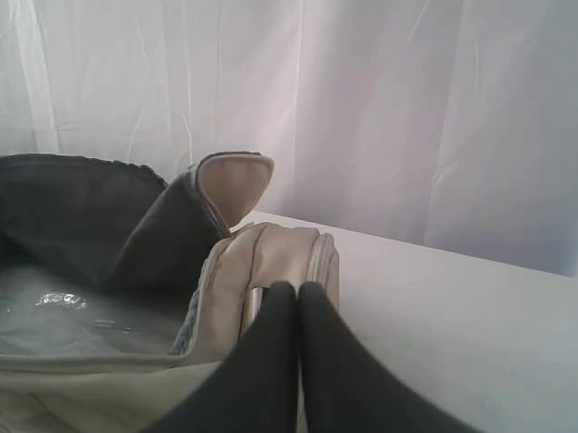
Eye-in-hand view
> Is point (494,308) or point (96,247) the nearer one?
point (96,247)
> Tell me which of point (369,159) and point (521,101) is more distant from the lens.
point (369,159)
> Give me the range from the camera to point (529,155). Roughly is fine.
28 in
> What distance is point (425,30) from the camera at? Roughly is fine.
26 in
